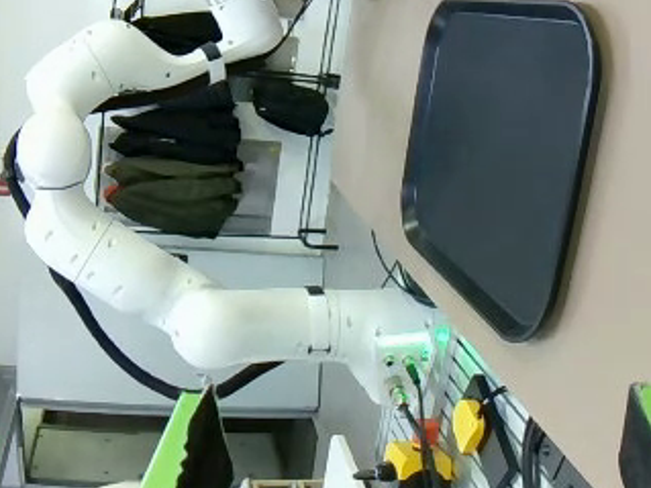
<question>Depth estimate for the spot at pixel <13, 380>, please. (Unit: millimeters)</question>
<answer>4866 millimeters, roughly.</answer>
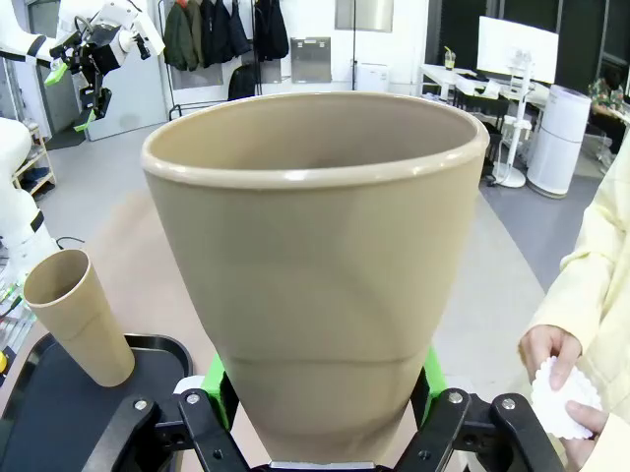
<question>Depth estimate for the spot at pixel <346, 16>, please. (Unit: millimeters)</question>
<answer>3116 millimeters, roughly.</answer>
